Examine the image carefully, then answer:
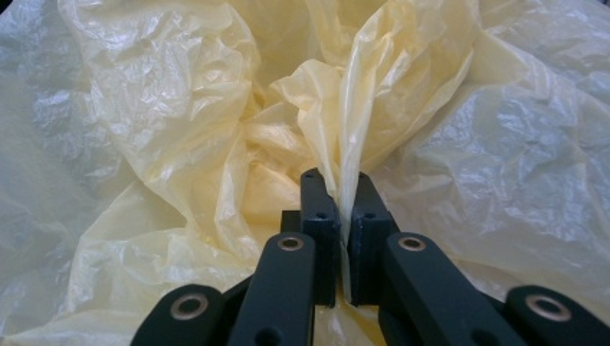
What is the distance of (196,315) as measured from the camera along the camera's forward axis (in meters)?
0.055

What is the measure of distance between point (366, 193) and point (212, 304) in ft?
0.177

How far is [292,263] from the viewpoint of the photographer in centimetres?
6.7

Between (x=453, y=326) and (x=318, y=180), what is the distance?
0.070m

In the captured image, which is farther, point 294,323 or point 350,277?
point 350,277

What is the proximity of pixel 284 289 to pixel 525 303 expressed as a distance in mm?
45

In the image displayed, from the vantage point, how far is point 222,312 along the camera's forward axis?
0.057m

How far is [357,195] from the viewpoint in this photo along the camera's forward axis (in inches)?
3.66

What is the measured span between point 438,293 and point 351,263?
0.102 feet

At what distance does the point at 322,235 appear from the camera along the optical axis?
0.271 ft

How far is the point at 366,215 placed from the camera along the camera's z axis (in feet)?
0.273

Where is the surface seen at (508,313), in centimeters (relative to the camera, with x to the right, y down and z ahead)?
(3.8, 2.6, 5.7)

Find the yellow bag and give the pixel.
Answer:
(346, 144)

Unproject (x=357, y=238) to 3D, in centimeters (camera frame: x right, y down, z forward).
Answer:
(1.4, 1.7, 8.2)

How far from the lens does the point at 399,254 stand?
6.9 cm

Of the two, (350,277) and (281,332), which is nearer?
(281,332)

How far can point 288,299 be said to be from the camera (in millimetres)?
57
